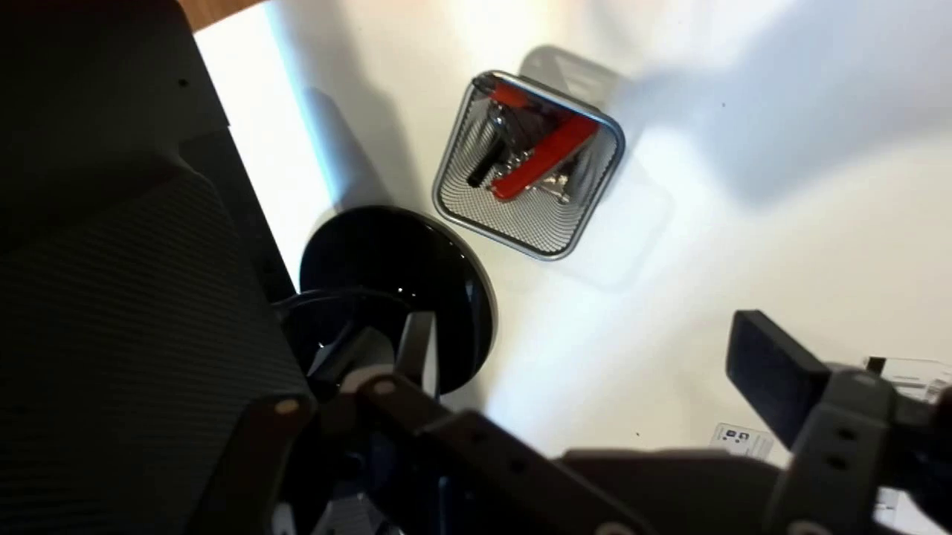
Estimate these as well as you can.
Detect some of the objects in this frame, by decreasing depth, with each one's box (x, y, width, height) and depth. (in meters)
- black round bowl: [296, 207, 199, 186]; 0.485 m
- silver mesh basket: [433, 71, 192, 189]; 0.394 m

